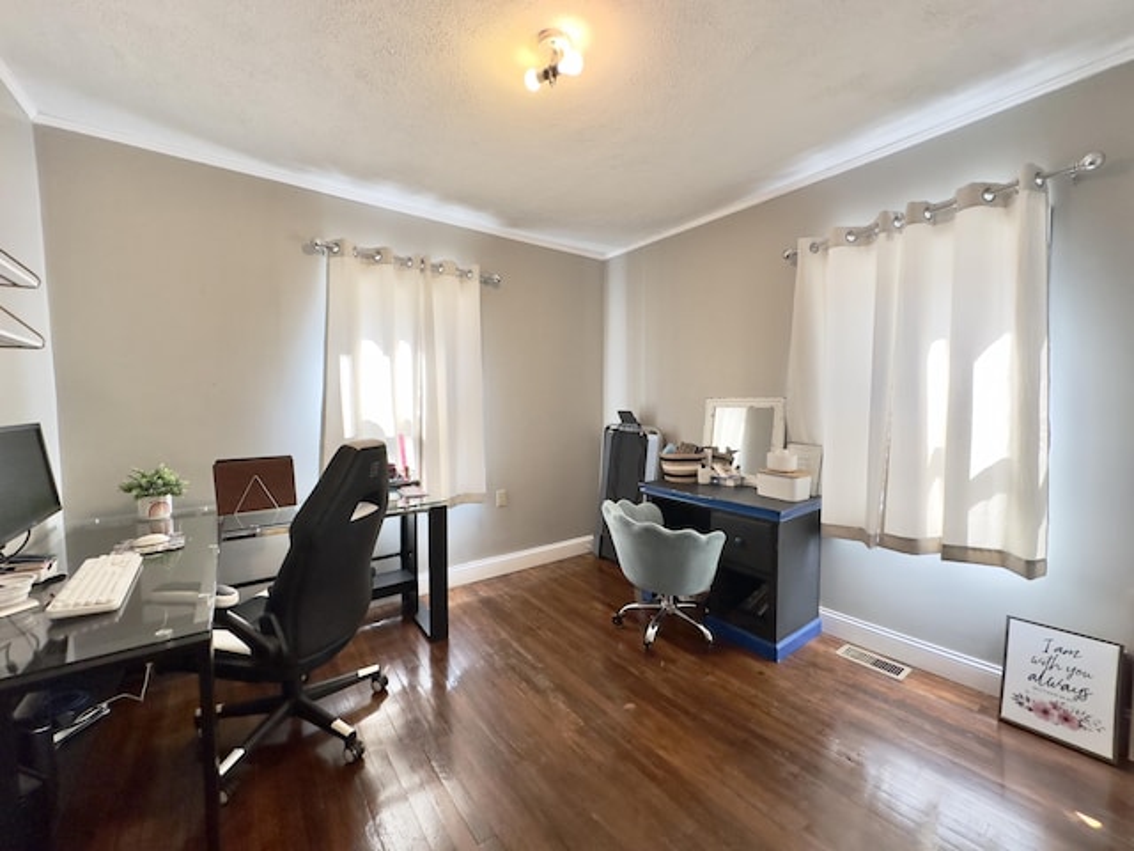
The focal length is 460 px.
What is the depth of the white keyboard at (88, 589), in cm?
125.9
